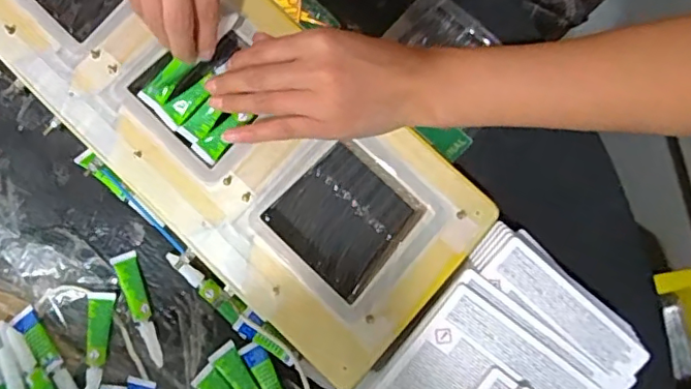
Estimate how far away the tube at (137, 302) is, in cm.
43.2
